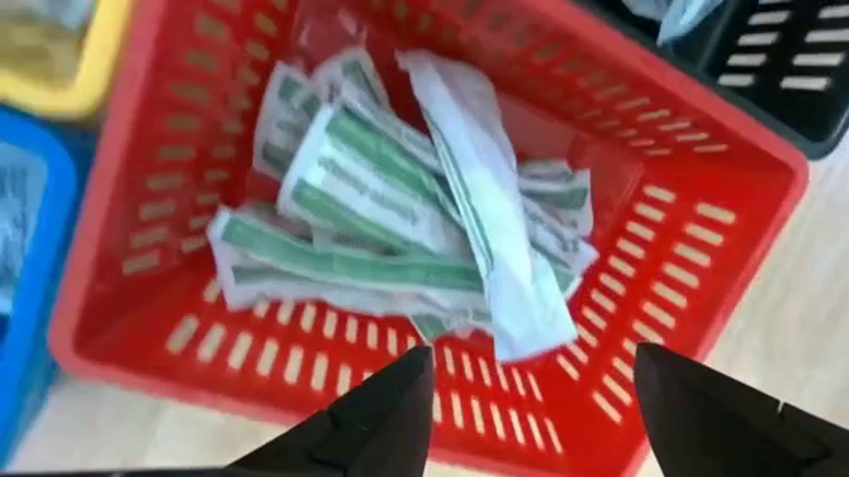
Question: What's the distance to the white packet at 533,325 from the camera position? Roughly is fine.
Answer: Around 127 millimeters.

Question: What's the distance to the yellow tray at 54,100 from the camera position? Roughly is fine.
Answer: Around 85 millimeters.

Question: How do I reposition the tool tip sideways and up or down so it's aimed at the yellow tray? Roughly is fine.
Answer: Go 86 millimeters left and 55 millimeters up.

